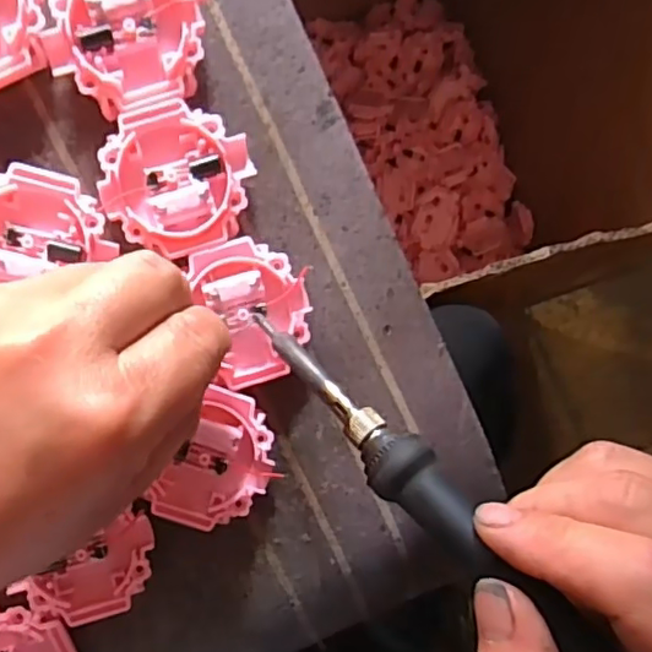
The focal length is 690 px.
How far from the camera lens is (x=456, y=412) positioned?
0.945ft

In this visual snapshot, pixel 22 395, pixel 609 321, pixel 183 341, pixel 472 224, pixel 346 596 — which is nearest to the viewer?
pixel 22 395

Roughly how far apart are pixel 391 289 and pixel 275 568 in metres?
0.121

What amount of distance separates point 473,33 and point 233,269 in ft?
2.465

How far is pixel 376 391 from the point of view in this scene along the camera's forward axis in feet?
0.921

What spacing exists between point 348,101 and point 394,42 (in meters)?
0.108

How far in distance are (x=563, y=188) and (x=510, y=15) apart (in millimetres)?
194

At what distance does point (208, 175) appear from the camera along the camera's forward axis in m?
0.259

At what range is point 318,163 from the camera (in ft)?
0.929

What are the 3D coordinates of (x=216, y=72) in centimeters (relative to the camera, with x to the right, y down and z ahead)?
(-4.2, -9.3, 27.6)

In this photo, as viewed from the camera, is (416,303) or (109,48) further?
(416,303)

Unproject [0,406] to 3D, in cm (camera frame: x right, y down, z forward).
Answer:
(-8.1, 2.0, 16.4)

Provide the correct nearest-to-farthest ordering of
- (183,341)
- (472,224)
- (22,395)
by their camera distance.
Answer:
1. (22,395)
2. (183,341)
3. (472,224)

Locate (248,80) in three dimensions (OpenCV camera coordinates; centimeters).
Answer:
(-3.1, -9.1, 27.9)

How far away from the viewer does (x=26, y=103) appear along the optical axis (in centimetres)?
26.1

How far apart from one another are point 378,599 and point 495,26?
754 mm

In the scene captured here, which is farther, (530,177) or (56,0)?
(530,177)

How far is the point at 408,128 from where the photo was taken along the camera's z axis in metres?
0.880

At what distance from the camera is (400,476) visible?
0.211 meters

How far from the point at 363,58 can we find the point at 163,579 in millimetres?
770

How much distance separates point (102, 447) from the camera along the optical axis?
6.53 inches

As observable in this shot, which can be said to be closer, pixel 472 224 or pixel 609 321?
pixel 472 224

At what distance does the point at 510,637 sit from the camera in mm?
181
